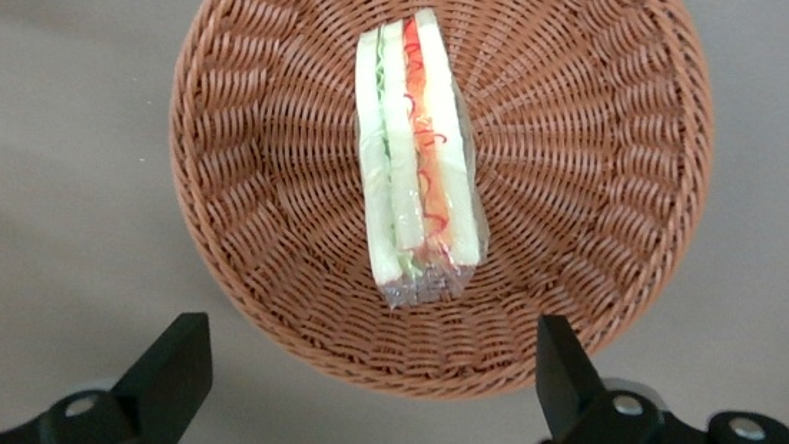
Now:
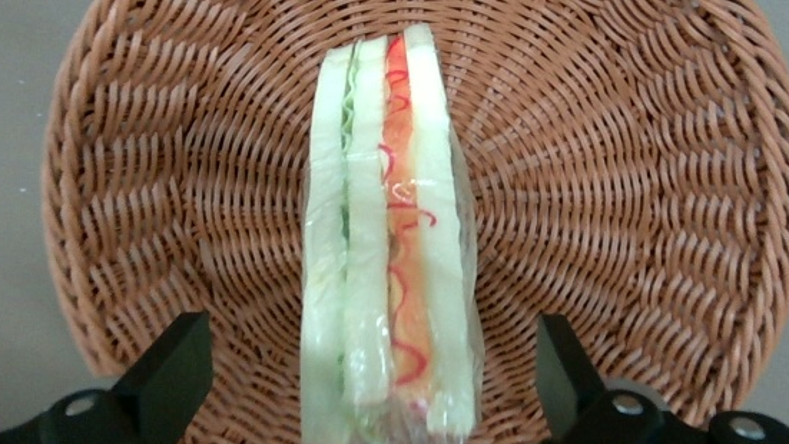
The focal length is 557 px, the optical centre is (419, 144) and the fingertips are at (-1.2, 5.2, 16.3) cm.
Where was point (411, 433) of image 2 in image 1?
[441, 264]
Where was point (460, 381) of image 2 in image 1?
[468, 231]
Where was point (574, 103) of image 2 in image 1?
[545, 57]
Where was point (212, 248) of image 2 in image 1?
[286, 189]
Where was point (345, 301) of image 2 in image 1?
[391, 191]
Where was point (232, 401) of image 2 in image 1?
[312, 298]
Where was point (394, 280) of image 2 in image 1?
[422, 178]
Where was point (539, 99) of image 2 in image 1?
[518, 56]
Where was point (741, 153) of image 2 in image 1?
[665, 83]
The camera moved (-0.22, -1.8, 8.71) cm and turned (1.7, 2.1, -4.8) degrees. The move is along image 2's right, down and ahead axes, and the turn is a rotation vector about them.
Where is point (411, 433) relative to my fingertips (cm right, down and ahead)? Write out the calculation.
In image 1: (441, 264)
Lens distortion: small
Without the rotation = (441, 264) rotated by (-1.7, -2.1, 4.8) degrees = (410, 282)
Disparity in y = 282 − 433 = -151 px
Pixels from centre = 282 − 144 = 138 px
Depth = (focal length × move down − pixels from centre × move ahead) / disparity = (557 × (-1.8) − 138 × 8.71) / (-151) = (-1002.6 − 1201.98) / (-151) = -2204.58 / (-151) = 14.6 cm
Right of the camera = (x − centre x) × depth / focal length = (411 − 419) × 14.6 / 557 = -0.2 cm
Down from the camera = (y − centre y) × depth / focal length = (433 − 144) × 14.6 / 557 = 7.6 cm
Offset = (right, down, depth) − fingertips = (-0.2, 7.6, 14.6) − (-1.2, 5.2, 16.3) = (1.0, 2.4, -1.7) cm
Between the fingers? no
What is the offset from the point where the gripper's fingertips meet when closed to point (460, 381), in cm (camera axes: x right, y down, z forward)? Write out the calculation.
In image 1: (468, 231)
Lens distortion: small
Without the rotation = (468, 231) rotated by (-1.7, -2.1, 4.8) degrees = (440, 251)
Disparity in y = 251 − 381 = -130 px
Pixels from centre = 251 − 144 = 107 px
Depth = (focal length × move down − pixels from centre × move ahead) / disparity = (557 × (-1.8) − 107 × 8.71) / (-130) = (-1002.6 − 931.97) / (-130) = -1934.57 / (-130) = 14.9 cm
Right of the camera = (x − centre x) × depth / focal length = (460 − 419) × 14.9 / 557 = 1.1 cm
Down from the camera = (y − centre y) × depth / focal length = (381 − 144) × 14.9 / 557 = 6.3 cm
Offset = (right, down, depth) − fingertips = (1.1, 6.3, 14.9) − (-1.2, 5.2, 16.3) = (2.3, 1.1, -1.4) cm
Between the fingers? maybe
